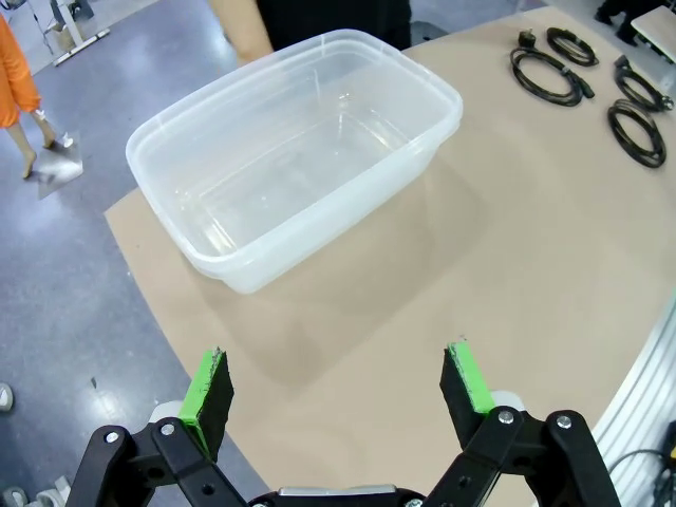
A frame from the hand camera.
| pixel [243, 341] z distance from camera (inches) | 15 |
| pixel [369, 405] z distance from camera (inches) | 14 |
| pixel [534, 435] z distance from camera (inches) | 4 |
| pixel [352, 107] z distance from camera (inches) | 20 |
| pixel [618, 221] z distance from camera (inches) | 18 |
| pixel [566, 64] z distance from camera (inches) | 25 |
